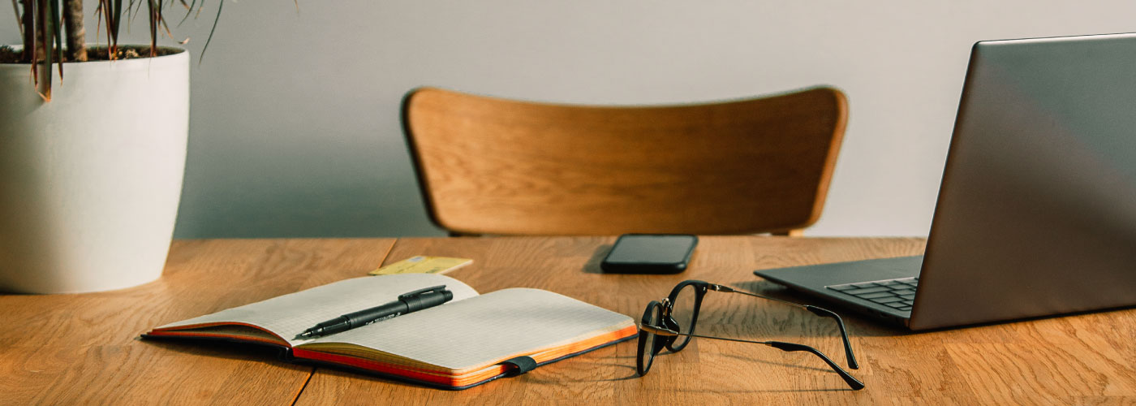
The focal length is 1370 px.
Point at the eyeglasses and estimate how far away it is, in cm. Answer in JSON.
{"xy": [685, 317], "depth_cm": 86.9}
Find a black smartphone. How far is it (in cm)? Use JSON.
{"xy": [650, 254], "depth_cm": 103.3}
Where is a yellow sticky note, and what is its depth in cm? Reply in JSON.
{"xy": [423, 265], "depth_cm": 103.3}
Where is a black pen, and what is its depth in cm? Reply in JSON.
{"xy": [380, 312], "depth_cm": 84.7}
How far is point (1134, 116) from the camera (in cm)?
78.0
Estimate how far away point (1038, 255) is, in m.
0.807
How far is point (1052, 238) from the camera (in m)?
0.804
